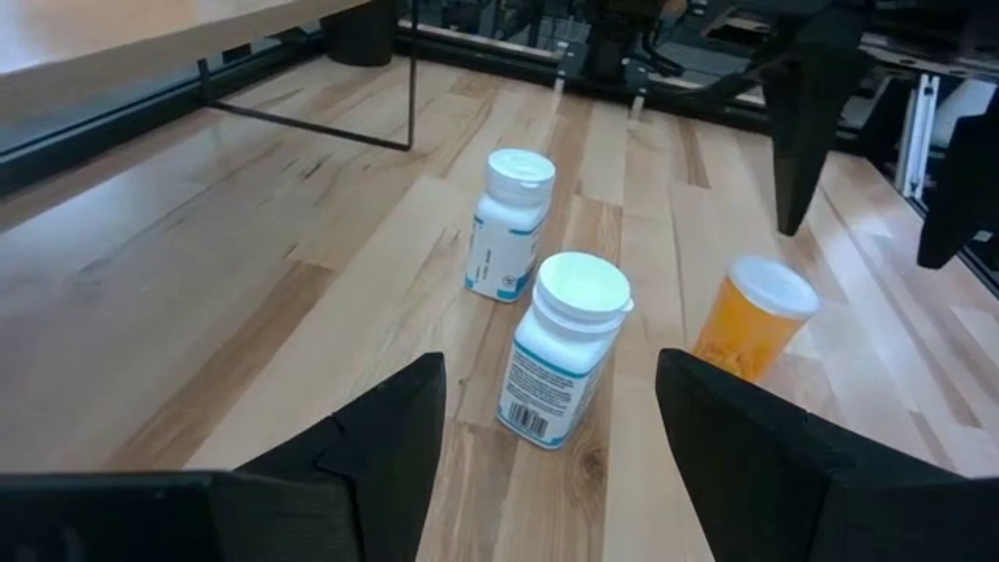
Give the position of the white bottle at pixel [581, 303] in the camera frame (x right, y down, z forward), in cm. (3.0, 0.7, 19.8)
